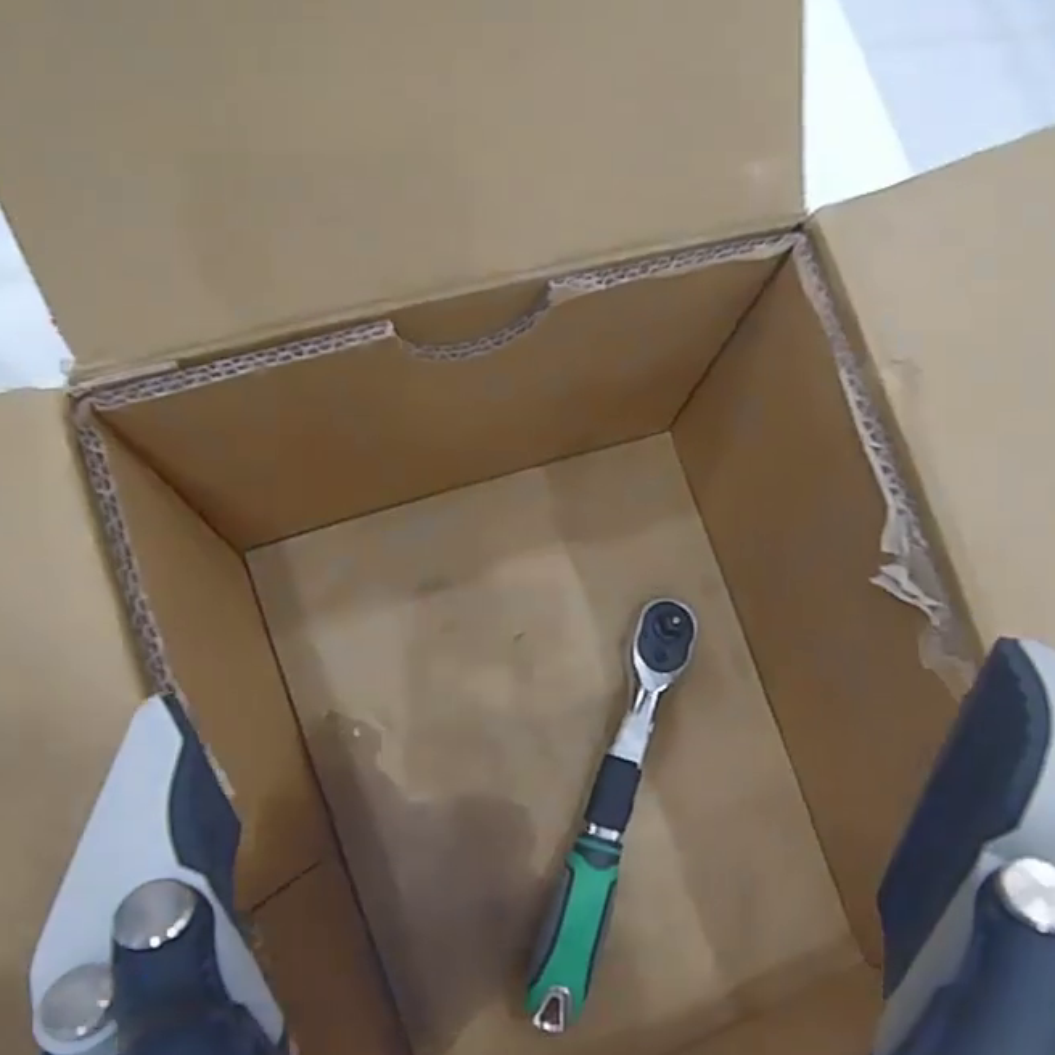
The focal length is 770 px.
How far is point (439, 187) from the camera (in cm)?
21.2
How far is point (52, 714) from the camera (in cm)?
18.5
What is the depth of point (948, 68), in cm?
125.7
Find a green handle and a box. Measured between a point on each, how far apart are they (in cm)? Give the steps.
Green handle: pixel (576, 923), depth ~ 34.2 cm
Box: pixel (383, 116), depth ~ 19.7 cm
Difference across the image ~ 27.1 cm
Depth difference = 34.2 - 19.7 = 14.5 cm
Total distance = sqrt(difference across the image**2 + depth difference**2) = sqrt(27.1**2 + 14.5**2) = 30.7 cm
